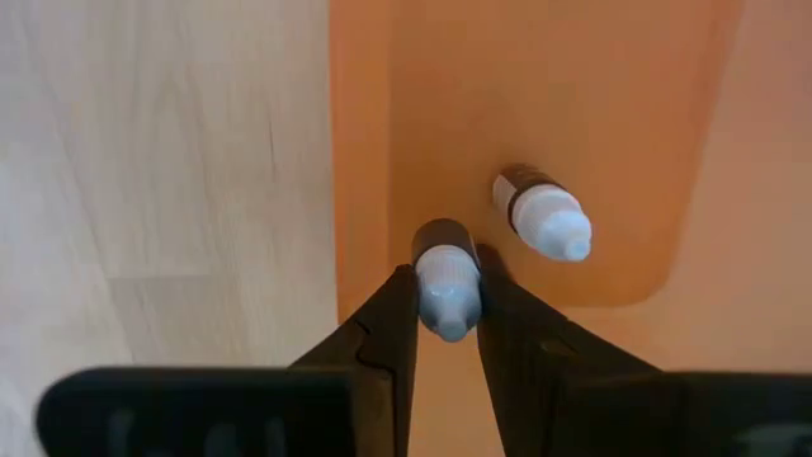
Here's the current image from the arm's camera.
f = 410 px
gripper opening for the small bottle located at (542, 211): 0.017 meters
